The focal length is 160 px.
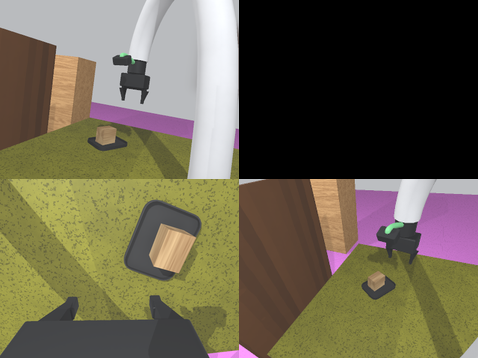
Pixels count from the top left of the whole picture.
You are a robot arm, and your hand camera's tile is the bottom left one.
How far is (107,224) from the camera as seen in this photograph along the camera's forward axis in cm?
27.7

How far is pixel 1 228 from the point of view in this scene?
28.7 centimetres

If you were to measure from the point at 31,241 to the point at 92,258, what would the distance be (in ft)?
0.374

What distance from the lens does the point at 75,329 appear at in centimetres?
7.7

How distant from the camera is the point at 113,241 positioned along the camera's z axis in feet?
0.951

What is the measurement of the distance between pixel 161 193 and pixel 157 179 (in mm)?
21

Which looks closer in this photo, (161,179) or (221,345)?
(161,179)

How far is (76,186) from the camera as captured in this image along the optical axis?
0.838 feet

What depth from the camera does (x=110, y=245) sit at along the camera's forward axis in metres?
0.293

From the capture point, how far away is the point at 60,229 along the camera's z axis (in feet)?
0.932

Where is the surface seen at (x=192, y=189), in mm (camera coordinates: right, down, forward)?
(114, -124, 252)

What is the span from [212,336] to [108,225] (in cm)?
34.6

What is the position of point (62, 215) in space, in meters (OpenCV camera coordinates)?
(-0.096, -0.091, 0.274)

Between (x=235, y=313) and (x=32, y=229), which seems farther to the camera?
(x=235, y=313)

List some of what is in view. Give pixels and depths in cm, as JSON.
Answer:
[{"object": "block", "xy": [171, 248], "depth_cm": 23.4}, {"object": "tray", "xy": [149, 232], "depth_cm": 27.8}]

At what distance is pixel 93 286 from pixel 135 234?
0.137 m

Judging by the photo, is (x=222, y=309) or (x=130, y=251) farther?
(x=222, y=309)

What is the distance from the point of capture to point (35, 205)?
26.9 cm
